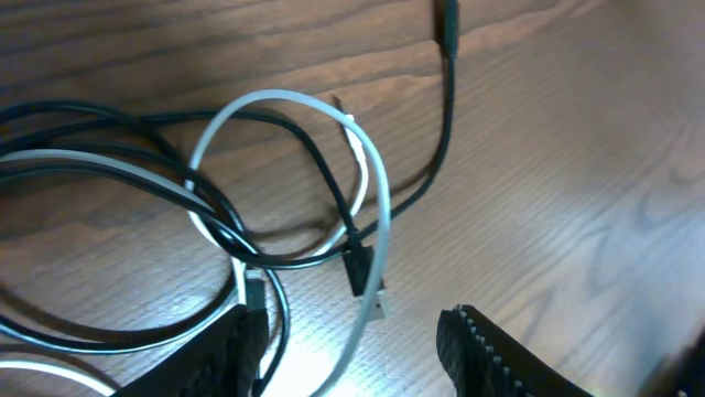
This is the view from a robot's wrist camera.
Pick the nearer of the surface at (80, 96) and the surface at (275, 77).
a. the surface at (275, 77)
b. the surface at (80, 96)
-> b. the surface at (80, 96)
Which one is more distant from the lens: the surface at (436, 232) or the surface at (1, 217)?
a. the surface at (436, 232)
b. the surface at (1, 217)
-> a. the surface at (436, 232)
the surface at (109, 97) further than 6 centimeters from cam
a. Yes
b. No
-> a. Yes
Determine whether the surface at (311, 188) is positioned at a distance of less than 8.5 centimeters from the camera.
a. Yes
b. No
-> b. No
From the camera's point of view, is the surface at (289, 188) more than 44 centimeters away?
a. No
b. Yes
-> a. No
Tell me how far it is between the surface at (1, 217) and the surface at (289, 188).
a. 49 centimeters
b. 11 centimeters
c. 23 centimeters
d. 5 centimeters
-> b. 11 centimeters
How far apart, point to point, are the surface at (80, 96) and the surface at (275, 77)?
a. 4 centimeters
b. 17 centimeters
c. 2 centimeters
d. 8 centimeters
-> d. 8 centimeters
